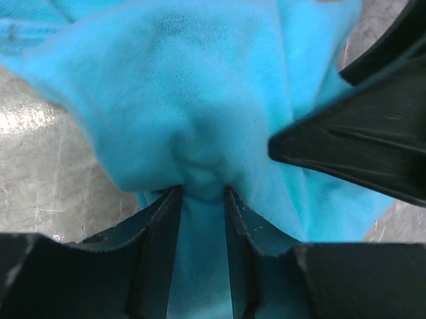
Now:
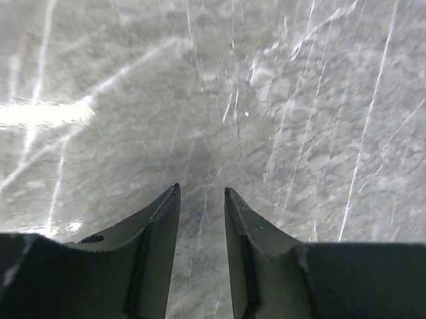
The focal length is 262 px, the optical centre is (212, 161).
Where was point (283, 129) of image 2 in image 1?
hidden
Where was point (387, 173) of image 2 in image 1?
hidden
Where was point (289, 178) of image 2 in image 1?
hidden
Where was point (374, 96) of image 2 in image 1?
hidden
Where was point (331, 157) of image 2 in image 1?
hidden
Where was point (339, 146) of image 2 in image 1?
hidden
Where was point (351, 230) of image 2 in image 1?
hidden
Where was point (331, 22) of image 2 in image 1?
out of view
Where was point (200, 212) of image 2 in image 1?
hidden
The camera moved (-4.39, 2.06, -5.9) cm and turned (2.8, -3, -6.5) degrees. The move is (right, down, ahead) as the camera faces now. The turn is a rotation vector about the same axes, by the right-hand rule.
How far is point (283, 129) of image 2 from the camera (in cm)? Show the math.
Same point in image 1: hidden, so can't triangulate
Depth by eye ~ 23.0 cm
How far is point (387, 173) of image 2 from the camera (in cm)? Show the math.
Same point in image 1: hidden, so can't triangulate
Depth by eye ~ 28.8 cm
